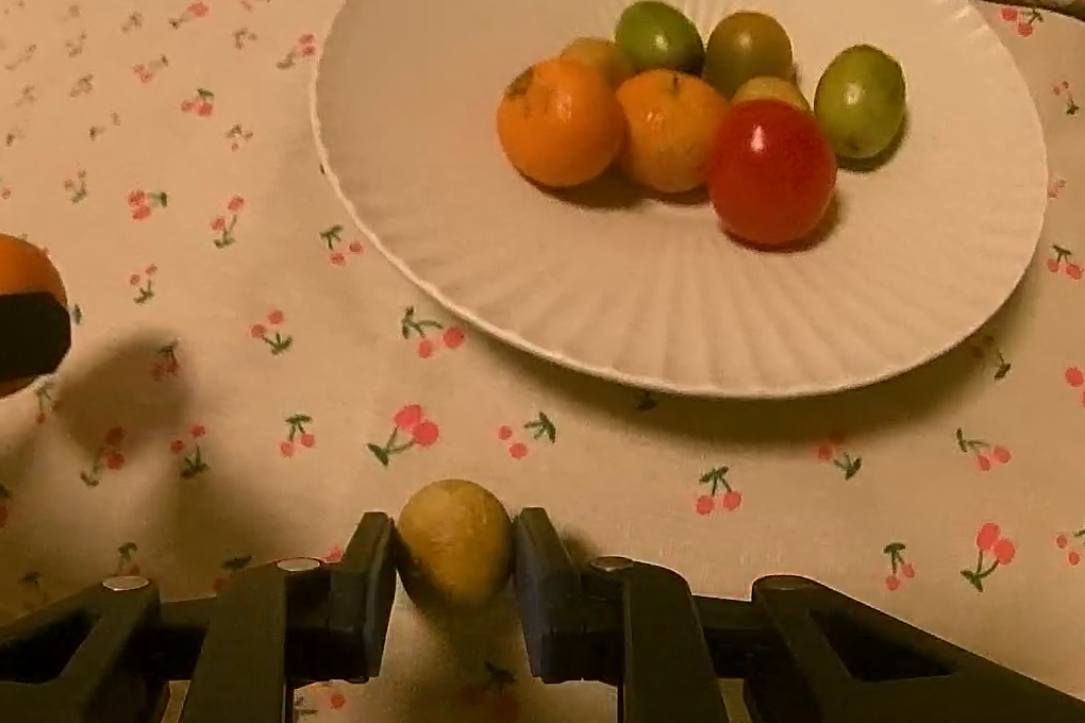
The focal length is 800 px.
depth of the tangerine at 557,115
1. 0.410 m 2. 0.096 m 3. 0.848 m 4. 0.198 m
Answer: 4.
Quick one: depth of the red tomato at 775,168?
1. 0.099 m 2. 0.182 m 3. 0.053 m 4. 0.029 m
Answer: 2.
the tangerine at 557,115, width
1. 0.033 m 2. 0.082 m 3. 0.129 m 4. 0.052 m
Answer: 1.
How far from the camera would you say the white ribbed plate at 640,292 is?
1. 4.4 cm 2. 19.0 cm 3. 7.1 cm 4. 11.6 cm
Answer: 2.
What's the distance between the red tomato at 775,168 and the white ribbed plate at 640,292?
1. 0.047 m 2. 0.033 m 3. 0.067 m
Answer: 1.
